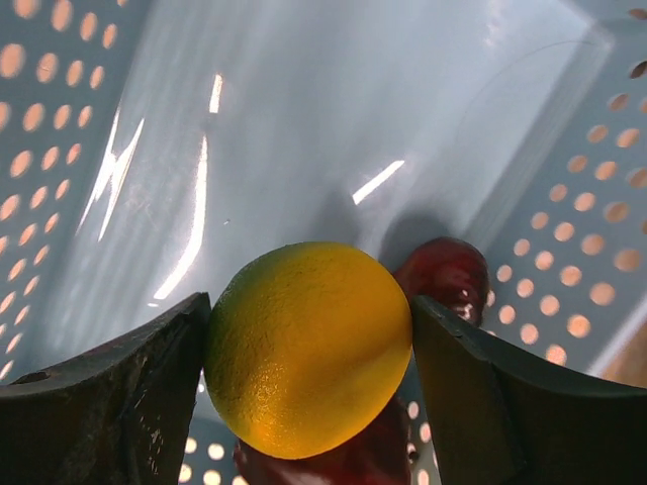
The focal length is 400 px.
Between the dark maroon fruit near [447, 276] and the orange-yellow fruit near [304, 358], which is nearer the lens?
the orange-yellow fruit
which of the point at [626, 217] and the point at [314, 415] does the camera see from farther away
the point at [626, 217]
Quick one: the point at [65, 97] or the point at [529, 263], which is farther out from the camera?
the point at [529, 263]
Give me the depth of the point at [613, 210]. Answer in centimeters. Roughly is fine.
approximately 16 cm
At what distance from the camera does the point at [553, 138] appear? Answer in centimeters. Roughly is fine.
approximately 19 cm
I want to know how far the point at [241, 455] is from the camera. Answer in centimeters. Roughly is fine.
approximately 18 cm
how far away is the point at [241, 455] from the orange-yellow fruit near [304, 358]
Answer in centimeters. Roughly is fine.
approximately 10 cm
